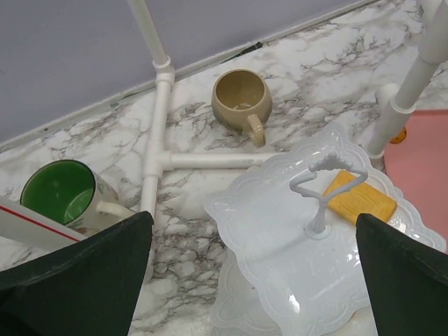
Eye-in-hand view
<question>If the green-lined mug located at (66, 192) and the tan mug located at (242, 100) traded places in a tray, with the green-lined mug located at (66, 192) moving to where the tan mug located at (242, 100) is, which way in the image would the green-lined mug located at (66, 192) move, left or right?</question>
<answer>right</answer>
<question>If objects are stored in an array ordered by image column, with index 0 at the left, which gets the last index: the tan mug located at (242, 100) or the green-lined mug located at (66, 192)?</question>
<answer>the tan mug</answer>
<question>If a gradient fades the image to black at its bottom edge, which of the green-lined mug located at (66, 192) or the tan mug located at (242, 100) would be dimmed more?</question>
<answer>the green-lined mug</answer>
